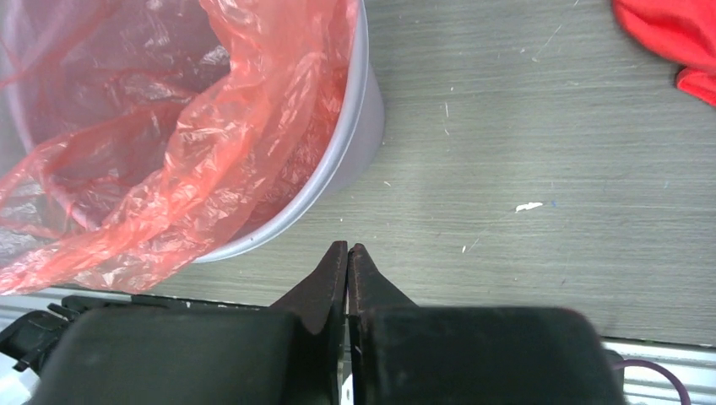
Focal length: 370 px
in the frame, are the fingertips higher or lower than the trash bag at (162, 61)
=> lower
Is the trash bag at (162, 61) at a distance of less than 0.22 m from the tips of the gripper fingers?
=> no
